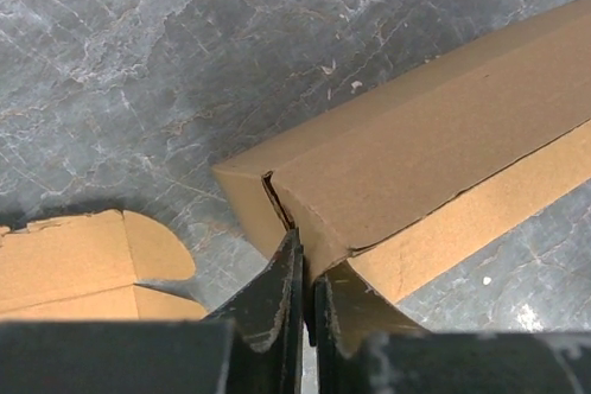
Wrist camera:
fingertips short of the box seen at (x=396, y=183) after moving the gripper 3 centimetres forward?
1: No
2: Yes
1

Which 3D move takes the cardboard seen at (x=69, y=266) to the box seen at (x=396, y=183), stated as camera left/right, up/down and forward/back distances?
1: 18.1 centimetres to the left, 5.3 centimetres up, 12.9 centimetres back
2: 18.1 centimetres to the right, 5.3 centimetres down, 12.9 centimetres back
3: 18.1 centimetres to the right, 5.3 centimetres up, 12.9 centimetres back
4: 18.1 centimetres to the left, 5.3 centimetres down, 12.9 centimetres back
3

